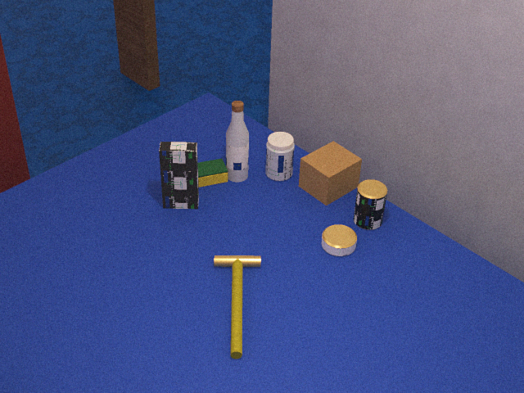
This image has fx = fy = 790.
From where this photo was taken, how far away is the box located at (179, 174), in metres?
That's 1.97 m.

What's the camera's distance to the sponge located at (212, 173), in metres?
2.09 m from the camera.

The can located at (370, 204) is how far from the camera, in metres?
Somewhere near 1.94 m.

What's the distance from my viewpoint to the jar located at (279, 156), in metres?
Maybe 2.08 m.

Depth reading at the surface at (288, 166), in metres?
Roughly 2.11 m from the viewpoint.

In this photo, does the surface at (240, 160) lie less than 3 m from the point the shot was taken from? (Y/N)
Y

